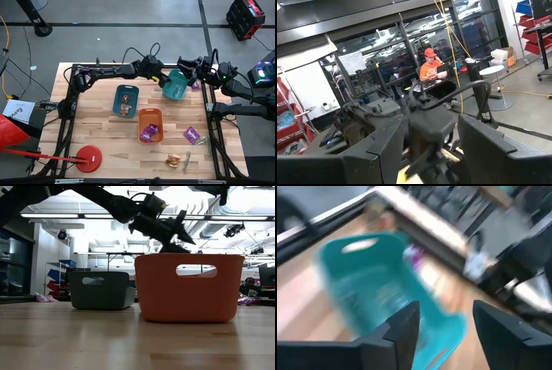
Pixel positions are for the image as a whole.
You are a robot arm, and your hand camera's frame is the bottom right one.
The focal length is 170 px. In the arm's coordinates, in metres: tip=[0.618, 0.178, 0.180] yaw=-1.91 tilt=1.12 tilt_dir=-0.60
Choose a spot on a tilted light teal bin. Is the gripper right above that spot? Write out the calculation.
Tilted light teal bin: at (372, 294)
Spot straight below the gripper: (381, 367)
Error right in the image: about -0.040 m
Error up in the image: about 0.107 m
Image right, in the arm's axes = (cos(yaw), sin(yaw)) = (cos(-1.91), sin(-1.91)) = (-0.333, -0.943)
Image up, in the arm's axes = (-sin(yaw), cos(yaw)) = (0.943, -0.333)
Move = error right * image right + error up * image up = -0.040 * (-0.333, -0.943) + 0.107 * (0.943, -0.333) = (0.114, 0.002) m
Goal = tip + move = (0.618, 0.178) + (0.114, 0.002) = (0.732, 0.180) m
Distance to move = sqrt(0.114^2 + 0.002^2) = 0.114 m
Lined up (within 0.02 m)? 0.114 >= 0.02, so no
